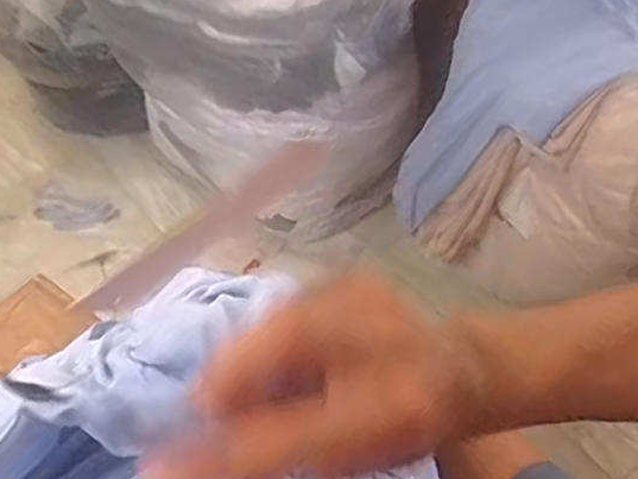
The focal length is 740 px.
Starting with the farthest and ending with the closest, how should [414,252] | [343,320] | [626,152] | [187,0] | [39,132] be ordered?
[39,132] > [414,252] > [187,0] > [626,152] > [343,320]

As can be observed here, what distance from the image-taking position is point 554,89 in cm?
110.5

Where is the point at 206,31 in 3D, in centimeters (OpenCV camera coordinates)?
(-18.2, -33.9, 122.3)

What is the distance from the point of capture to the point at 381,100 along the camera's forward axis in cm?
129.4

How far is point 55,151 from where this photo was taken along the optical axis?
164.8 centimetres

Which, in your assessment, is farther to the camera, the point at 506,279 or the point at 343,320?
the point at 506,279

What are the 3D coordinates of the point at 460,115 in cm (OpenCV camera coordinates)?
(22.9, -20.0, 118.1)

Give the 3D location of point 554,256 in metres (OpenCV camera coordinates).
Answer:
(0.387, 0.028, 1.196)

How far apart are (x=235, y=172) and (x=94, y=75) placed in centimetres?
37.6

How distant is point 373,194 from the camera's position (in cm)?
145.7

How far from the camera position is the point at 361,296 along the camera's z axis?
300mm

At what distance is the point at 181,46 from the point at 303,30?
230 mm

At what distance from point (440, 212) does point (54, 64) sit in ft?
2.734

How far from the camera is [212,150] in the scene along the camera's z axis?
55.41 inches

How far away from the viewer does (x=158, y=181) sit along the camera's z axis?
160.9 centimetres

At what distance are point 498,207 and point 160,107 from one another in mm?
677

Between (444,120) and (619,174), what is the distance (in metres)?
0.311

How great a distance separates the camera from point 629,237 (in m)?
1.072

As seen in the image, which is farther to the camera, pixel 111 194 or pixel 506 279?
pixel 111 194

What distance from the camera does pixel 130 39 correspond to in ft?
4.399

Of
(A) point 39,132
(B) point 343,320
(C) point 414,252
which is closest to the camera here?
(B) point 343,320

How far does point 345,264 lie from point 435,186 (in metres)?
0.297

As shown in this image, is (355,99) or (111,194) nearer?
(355,99)
